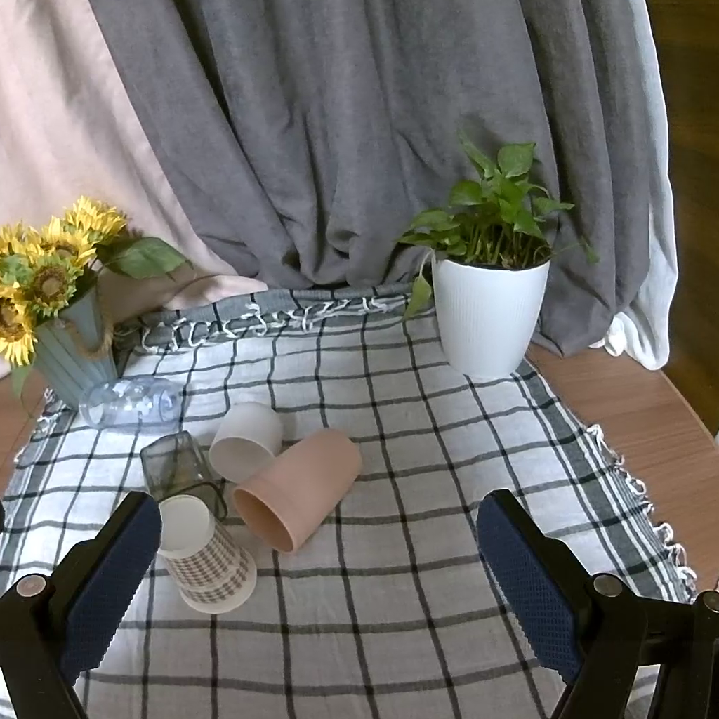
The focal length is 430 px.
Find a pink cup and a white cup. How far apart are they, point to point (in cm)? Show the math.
Pink cup: pixel (286, 500), depth ≈ 33.0 cm
White cup: pixel (247, 440), depth ≈ 39.2 cm
Offset in the image plane ≈ 5.6 cm
Depth offset = 39.2 - 33.0 = 6.2 cm
Distance = sqrt(offset in the image plane^2 + depth offset^2) = sqrt(5.6^2 + 6.2^2) = 8.4 cm
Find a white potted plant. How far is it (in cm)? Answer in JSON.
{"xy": [500, 320], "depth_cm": 44.2}
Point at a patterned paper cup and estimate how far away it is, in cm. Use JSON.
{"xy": [212, 570], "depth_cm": 29.4}
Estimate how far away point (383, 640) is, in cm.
28.5
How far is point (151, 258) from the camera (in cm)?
53.1
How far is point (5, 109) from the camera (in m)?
0.411
